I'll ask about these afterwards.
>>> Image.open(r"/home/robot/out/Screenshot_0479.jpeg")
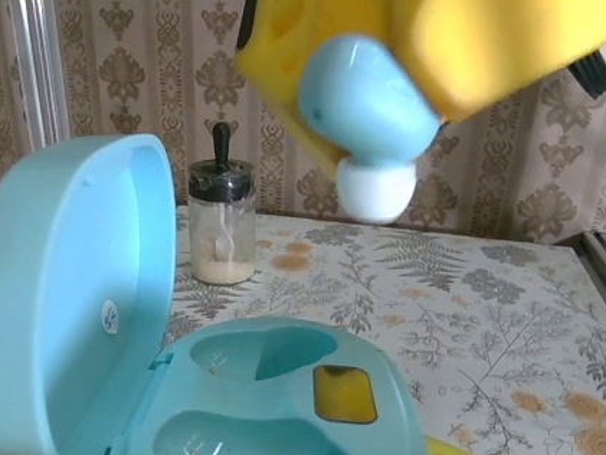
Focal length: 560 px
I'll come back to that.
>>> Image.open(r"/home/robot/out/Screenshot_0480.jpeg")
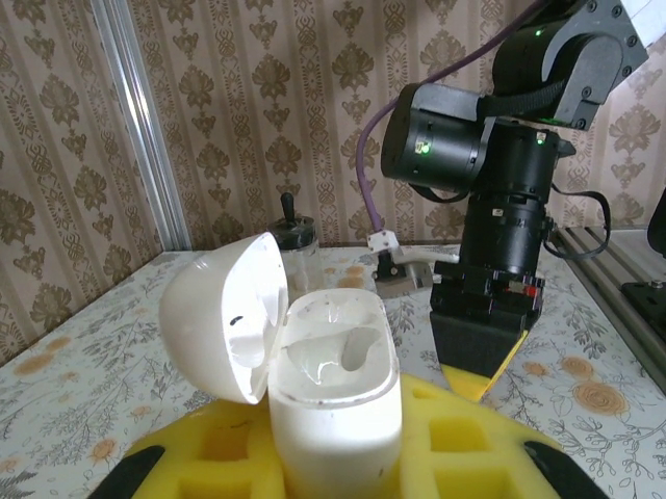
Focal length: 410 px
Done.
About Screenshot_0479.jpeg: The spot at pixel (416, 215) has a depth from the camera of 0.750 m.
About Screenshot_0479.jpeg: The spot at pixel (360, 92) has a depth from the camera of 0.075 m.
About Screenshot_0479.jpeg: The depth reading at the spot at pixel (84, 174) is 0.059 m.
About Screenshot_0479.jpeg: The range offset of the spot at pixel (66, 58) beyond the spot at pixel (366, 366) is 0.679 m.
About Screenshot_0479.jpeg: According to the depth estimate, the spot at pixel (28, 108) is 0.764 m from the camera.
